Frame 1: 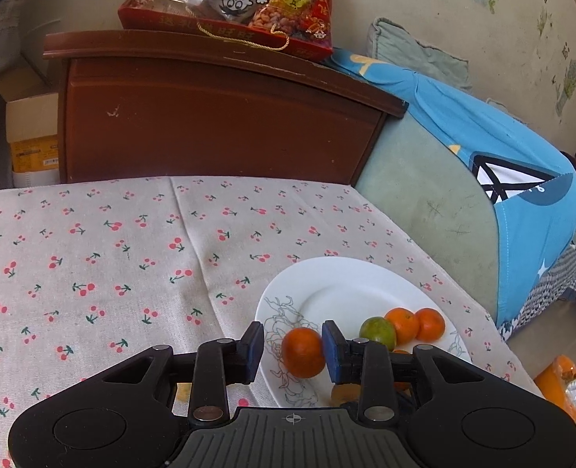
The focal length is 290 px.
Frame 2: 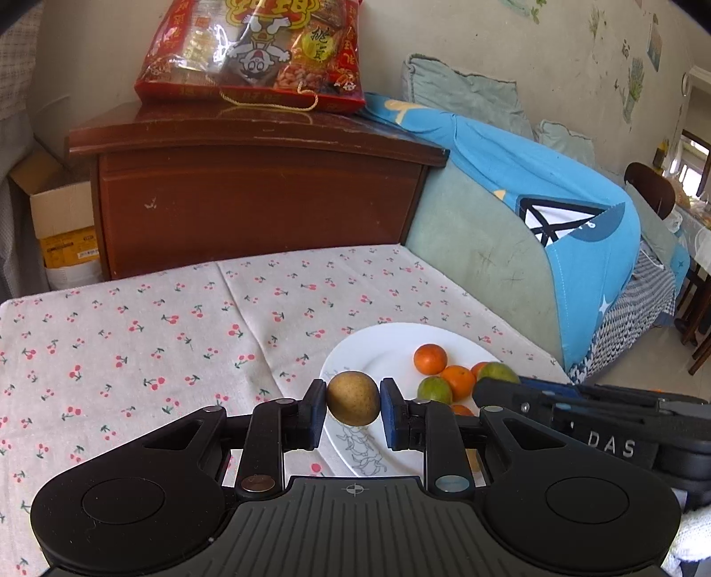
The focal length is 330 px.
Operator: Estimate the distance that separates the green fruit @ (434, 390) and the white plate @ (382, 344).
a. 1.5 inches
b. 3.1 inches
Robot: b.
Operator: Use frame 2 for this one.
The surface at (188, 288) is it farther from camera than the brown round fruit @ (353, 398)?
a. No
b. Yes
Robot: b.
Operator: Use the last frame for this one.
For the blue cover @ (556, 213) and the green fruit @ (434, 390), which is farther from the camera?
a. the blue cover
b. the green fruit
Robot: a.
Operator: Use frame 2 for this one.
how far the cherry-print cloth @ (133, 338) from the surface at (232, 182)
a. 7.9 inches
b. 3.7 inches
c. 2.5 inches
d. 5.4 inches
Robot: a.
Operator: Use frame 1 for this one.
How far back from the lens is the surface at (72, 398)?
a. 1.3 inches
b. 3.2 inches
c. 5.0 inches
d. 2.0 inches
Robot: d.
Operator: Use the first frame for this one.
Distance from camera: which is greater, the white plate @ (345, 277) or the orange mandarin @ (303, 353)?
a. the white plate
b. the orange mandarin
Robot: a.
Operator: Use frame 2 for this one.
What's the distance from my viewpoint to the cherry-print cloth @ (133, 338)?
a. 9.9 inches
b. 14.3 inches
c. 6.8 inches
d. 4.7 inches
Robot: a.
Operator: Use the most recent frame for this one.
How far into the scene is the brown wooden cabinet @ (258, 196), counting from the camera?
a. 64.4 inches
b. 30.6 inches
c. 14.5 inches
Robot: c.
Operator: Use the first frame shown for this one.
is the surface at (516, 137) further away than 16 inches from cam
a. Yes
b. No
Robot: b.
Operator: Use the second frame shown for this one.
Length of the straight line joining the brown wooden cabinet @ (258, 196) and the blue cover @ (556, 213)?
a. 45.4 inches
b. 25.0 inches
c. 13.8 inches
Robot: c.
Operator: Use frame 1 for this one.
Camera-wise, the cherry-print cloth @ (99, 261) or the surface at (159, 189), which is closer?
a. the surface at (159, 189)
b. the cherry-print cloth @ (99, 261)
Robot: b.
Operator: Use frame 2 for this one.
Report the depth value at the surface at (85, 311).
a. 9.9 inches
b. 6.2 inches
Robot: a.
